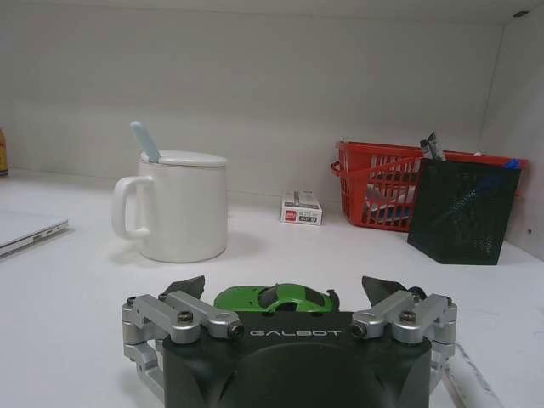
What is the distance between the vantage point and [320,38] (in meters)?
0.581

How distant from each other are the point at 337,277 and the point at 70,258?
241mm

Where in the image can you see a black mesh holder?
(462,212)

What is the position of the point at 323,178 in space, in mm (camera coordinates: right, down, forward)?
(105, -52, 633)

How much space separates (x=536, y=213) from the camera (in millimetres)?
420

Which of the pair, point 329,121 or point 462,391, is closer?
point 462,391

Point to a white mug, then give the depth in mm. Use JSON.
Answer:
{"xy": [180, 207], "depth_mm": 292}

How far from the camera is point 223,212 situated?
0.330m

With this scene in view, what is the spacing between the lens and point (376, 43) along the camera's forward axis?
57.2 cm

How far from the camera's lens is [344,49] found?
0.580 metres

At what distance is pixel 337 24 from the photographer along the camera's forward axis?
57.3 centimetres

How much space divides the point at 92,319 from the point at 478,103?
0.649m

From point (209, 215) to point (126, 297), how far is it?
4.02 inches

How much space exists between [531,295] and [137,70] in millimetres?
687

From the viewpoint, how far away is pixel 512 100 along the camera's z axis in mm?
496

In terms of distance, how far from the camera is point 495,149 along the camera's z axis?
20.83 inches

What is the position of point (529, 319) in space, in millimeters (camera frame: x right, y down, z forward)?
(205, 89, 257)

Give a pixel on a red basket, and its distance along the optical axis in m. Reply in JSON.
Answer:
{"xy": [382, 191], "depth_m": 0.451}

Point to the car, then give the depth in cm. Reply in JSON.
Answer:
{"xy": [277, 298], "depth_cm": 20.7}

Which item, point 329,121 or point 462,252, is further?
point 329,121

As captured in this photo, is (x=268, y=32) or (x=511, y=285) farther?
(x=268, y=32)
